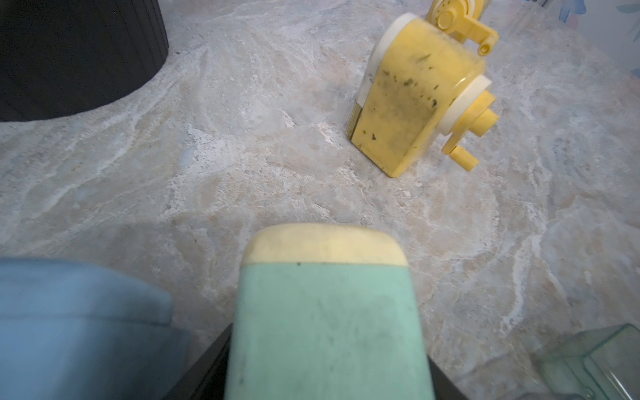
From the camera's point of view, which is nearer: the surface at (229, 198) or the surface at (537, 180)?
Closer: the surface at (229, 198)
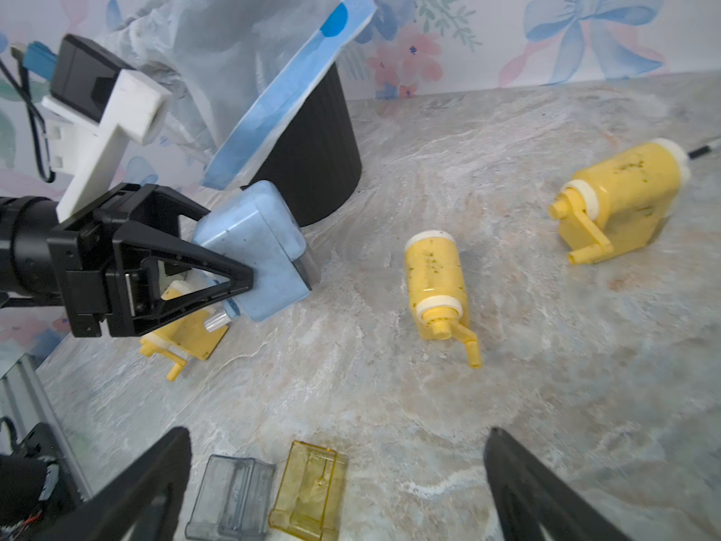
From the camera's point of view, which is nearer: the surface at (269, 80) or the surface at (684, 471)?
Closer: the surface at (684, 471)
